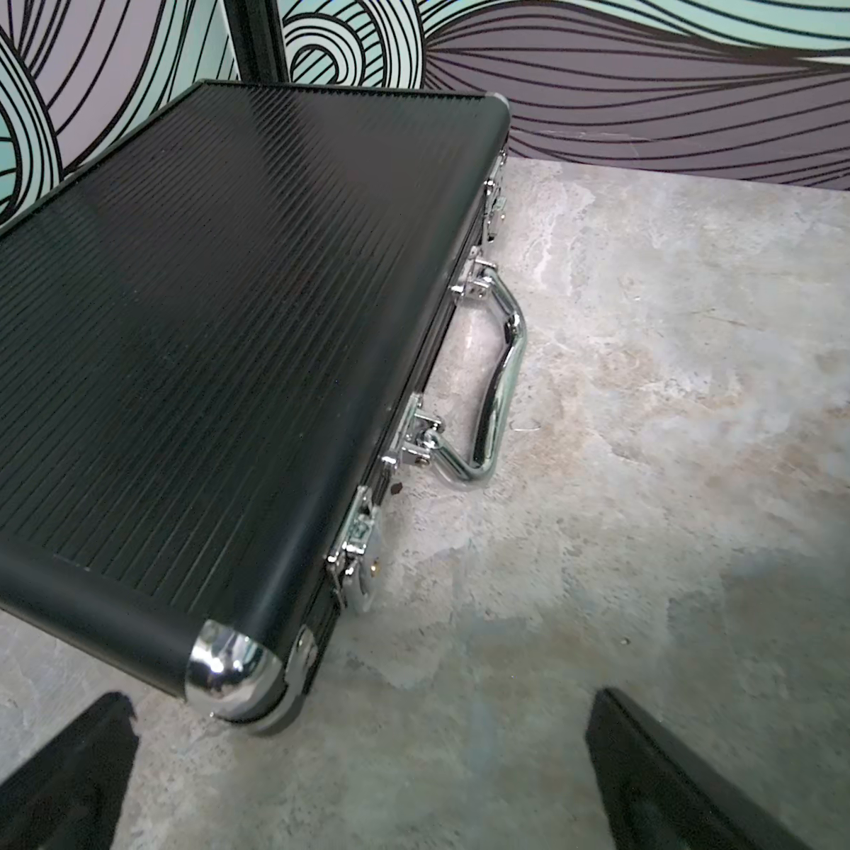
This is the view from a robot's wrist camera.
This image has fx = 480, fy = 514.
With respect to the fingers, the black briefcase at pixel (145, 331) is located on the left.
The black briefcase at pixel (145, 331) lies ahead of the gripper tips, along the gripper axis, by 4.0 in.
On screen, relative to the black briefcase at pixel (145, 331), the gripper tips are lower.
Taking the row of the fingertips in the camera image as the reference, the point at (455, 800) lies below it.
